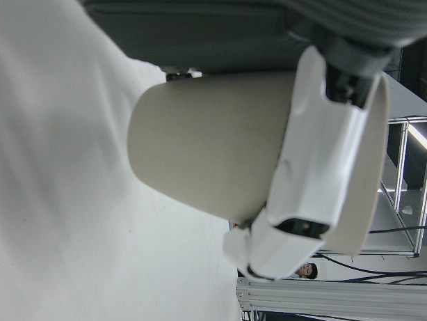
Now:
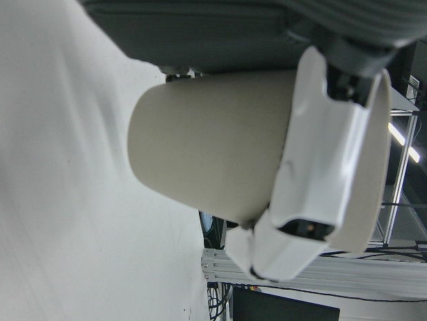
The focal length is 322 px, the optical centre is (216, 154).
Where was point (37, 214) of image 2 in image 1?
[108, 288]
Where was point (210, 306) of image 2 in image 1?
out of view
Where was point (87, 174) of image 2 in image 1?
[142, 239]
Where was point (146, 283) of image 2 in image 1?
out of view
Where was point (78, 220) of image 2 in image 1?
[137, 283]
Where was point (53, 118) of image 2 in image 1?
[115, 199]
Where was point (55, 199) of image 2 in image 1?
[120, 270]
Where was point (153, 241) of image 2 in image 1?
[195, 284]
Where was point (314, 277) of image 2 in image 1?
[349, 304]
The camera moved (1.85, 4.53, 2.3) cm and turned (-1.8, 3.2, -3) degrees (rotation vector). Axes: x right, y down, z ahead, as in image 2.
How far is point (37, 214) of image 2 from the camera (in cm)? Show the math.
Same point in image 1: (108, 288)
Lens distortion: small
Corrected for the turn = (108, 288) rotated by (1.8, -3.2, 3) degrees = (82, 273)
Shift in y = 273 - 214 = 59 px
Pixels from centre = 273 - 154 = 119 px
Depth = (focal length × move down - pixels from centre × move ahead) / shift = (322 × 4.53 - 119 × 2.3) / 59 = (1458.66 - 273.7) / 59 = 1184.96 / 59 = 20.1 cm
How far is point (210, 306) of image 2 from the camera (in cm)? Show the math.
Same point in image 1: out of view, so can't triangulate
Estimated depth ≈ 74.3 cm
